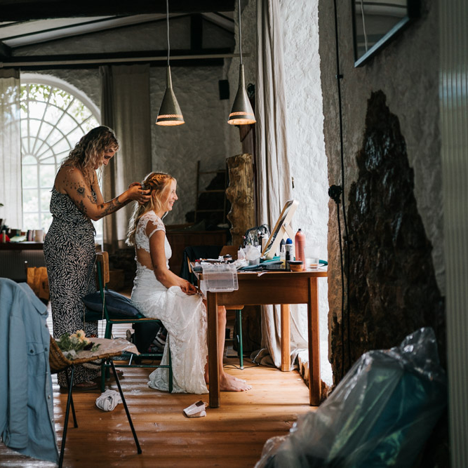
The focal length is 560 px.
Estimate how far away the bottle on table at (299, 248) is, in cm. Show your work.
Edge pixels: (299, 228), (299, 260)
Physical span ≈ 19.7 cm
Span in pixels = 260 − 228 = 32 px
Distance = focal length × physical span / span in pixels = 560 × 19.7 / 32 = 344.8 cm
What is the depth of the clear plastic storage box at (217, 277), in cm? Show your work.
Edge pixels: (200, 282), (237, 282)
Physical span ≈ 21.5 cm
Span in pixels = 237 − 200 = 37 px
Distance = focal length × physical span / span in pixels = 560 × 21.5 / 37 = 325.4 cm
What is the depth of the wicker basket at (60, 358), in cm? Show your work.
Edge pixels: (49, 336), (72, 365)
Physical span ≈ 16.6 cm
Span in pixels = √((72 − 49)² + (365 − 336)²) = 37 px
Distance = focal length × physical span / span in pixels = 560 × 16.6 / 37 = 251.2 cm
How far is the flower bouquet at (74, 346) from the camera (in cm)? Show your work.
Edge pixels: (66, 357), (99, 344)
Physical span ≈ 16.9 cm
Span in pixels = √((99 − 66)² + (357 − 344)²) = 35 px
Distance = focal length × physical span / span in pixels = 560 × 16.9 / 35 = 270.4 cm
